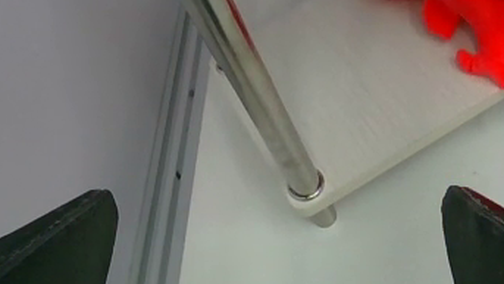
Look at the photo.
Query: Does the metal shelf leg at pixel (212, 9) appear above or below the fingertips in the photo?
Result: Above
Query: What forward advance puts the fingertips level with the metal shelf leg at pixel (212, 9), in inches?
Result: 5.9 in
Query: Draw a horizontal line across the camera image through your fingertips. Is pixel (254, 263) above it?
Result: No
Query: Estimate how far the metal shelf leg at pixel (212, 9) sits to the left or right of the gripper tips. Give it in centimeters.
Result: Left: 3.3 cm
